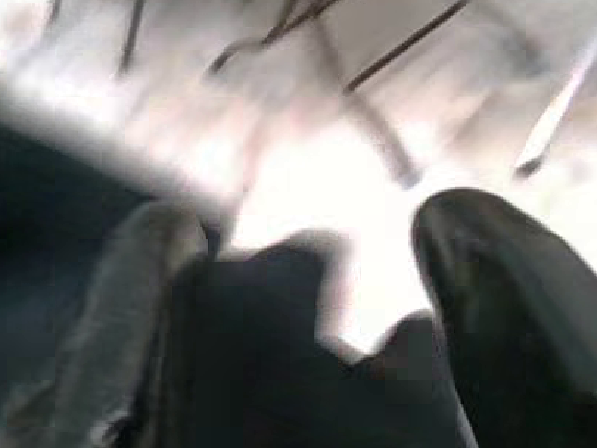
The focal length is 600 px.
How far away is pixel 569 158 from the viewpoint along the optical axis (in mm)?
1153

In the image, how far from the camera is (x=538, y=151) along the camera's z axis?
1.165 m

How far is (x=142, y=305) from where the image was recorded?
64 millimetres

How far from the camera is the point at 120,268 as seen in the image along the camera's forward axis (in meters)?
0.071

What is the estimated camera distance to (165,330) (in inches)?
2.44

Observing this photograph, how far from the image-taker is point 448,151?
118.8 centimetres

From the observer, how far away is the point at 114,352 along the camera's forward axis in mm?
60

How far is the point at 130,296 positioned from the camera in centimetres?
6.5
